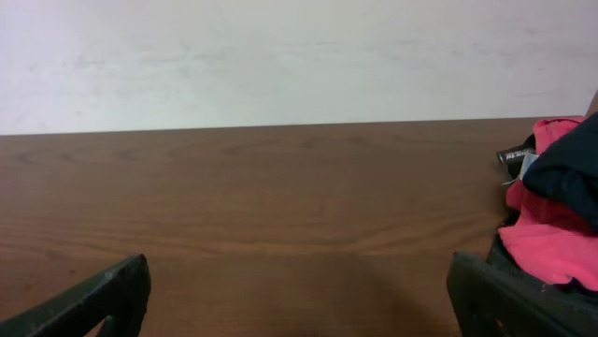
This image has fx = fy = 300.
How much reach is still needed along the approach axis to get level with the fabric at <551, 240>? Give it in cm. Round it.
16
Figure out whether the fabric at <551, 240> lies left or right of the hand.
right
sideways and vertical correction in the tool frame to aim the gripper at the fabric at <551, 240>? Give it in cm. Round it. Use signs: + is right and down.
24, 11
